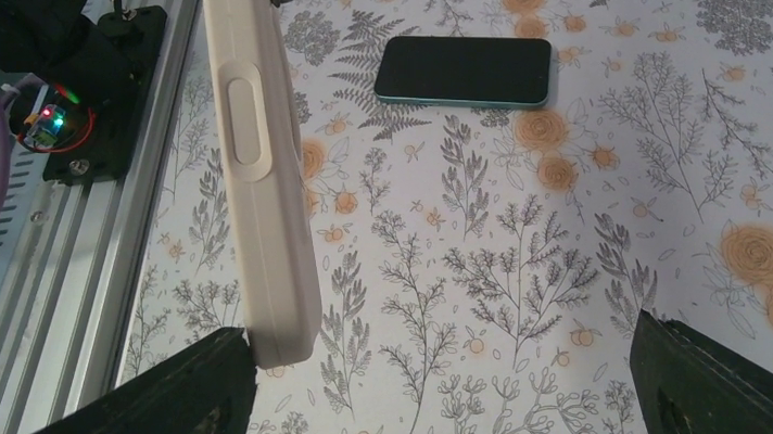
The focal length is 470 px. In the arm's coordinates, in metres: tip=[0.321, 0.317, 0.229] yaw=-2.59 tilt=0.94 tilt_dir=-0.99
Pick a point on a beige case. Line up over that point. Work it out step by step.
Beige case: at (248, 62)
Going straight down, the gripper lands at: (475, 410)
Offset right in the image: about -0.042 m
Offset up in the image: about 0.055 m
Image right, in the arm's axes = (cos(yaw), sin(yaw)) = (cos(-2.59), sin(-2.59)) = (-0.852, -0.524)
Image up, in the arm's axes = (-sin(yaw), cos(yaw)) = (0.524, -0.852)
Move = offset right * image right + offset up * image up = -0.042 * (-0.852, -0.524) + 0.055 * (0.524, -0.852) = (0.065, -0.025) m
Target = tip + move = (0.321, 0.317) + (0.065, -0.025) = (0.386, 0.292) m
Distance to move = sqrt(0.065^2 + (-0.025)^2) = 0.070 m
Already lined up (within 0.02 m)? 0.070 >= 0.02, so no
